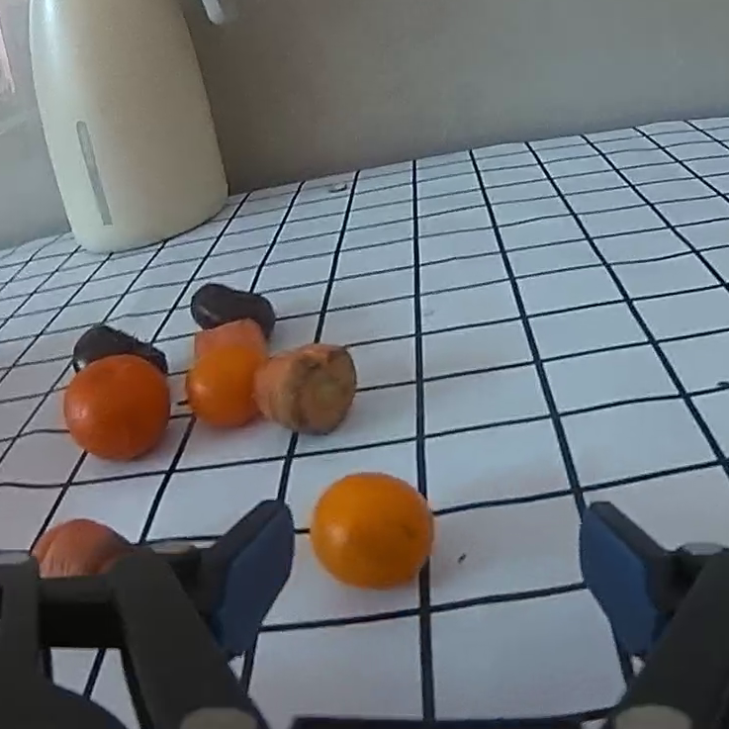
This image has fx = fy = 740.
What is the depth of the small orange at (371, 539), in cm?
19.4
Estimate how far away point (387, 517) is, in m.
0.18
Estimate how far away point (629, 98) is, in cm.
59.7
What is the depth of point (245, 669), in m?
0.17
